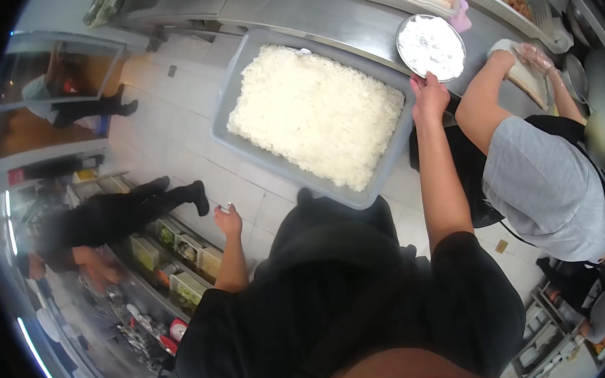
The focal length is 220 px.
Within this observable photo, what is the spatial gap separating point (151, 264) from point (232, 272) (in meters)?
1.22

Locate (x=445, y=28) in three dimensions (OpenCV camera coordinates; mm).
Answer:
(313, -359, 319)

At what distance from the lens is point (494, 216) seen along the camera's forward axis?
42.8 cm

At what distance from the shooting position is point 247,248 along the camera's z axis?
68.40 inches

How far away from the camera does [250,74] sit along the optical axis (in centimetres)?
68.9

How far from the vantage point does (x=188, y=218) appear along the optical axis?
1.63 metres

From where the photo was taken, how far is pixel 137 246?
127.7cm

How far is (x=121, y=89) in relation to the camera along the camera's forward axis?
174.6 cm

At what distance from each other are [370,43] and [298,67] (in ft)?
0.86

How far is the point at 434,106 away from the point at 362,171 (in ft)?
1.20

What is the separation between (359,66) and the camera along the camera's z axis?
582mm

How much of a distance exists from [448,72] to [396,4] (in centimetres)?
22.6

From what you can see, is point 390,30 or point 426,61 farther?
point 390,30

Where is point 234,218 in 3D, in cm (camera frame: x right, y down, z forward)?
(-20.6, 9.1, 64.5)

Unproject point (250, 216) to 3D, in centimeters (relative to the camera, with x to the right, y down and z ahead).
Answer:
(-39.1, 20.4, 162.9)

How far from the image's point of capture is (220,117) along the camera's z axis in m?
0.70

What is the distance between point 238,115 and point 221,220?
36.3 centimetres

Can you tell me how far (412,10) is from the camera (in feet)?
1.19

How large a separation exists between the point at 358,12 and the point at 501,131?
449mm
